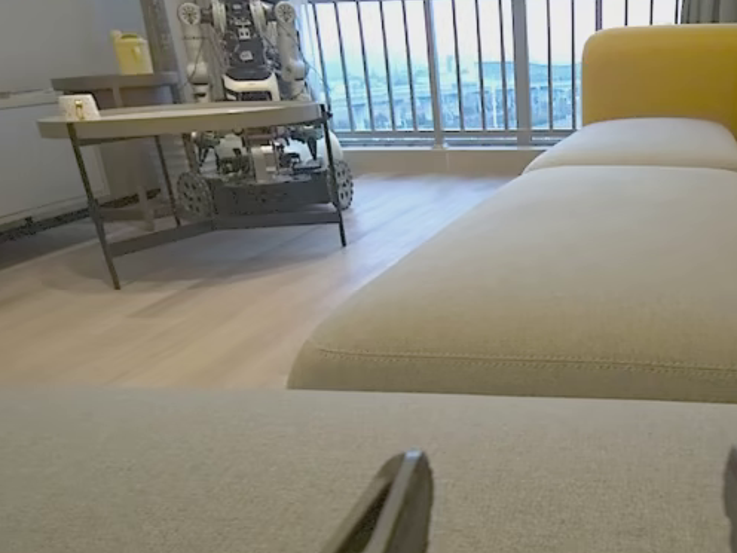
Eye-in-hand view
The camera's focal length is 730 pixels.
In camera coordinates, pixel (x=121, y=167) has a depth of 3.21 m.
In camera coordinates, pixel (x=462, y=28) has a depth of 4.00 m.
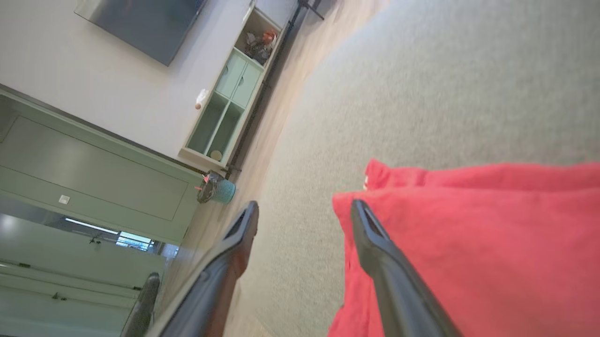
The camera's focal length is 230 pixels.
In camera coordinates, pixel (x=380, y=39) has a depth of 0.32 m.
In camera coordinates, pixel (x=240, y=96) has a depth of 2.17 m.
